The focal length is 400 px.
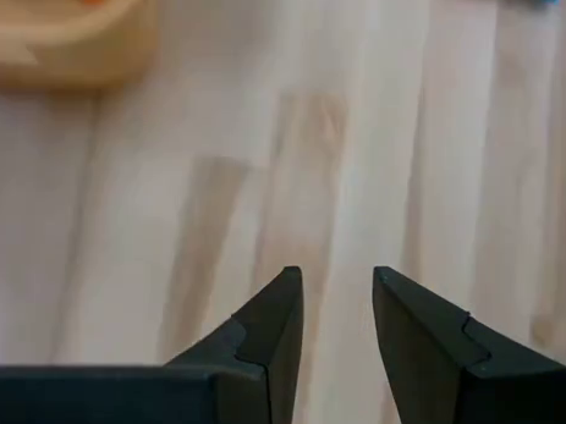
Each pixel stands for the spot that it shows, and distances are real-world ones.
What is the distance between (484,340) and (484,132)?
219 millimetres

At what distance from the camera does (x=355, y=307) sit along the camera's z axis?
0.234 m

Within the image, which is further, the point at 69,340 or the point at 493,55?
the point at 493,55

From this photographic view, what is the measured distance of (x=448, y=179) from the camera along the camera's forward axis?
0.243 meters

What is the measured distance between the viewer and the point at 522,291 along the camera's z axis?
0.242m

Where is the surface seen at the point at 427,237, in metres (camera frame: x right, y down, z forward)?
(0.089, 0.016, 0.240)

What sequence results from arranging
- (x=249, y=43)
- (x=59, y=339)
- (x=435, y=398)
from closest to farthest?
(x=435, y=398) → (x=59, y=339) → (x=249, y=43)

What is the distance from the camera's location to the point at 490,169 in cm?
24.5

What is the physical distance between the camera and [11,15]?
0.225 m

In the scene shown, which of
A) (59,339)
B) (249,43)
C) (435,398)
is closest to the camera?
(435,398)

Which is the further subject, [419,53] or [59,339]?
[419,53]

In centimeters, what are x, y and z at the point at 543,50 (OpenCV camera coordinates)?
(17.4, -10.8, 25.4)

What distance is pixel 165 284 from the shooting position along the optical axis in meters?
0.226

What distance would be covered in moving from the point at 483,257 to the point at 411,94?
0.112m

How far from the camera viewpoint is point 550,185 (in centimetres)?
24.8

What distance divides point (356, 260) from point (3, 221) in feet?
0.648

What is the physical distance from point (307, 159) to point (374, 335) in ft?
0.369

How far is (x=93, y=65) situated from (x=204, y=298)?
131 mm

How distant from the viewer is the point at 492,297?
240 millimetres

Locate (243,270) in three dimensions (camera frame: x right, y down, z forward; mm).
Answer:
(-22, 34, 230)

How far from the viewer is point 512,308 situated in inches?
9.48

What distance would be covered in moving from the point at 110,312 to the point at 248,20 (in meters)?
0.187

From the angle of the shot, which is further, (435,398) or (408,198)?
(408,198)
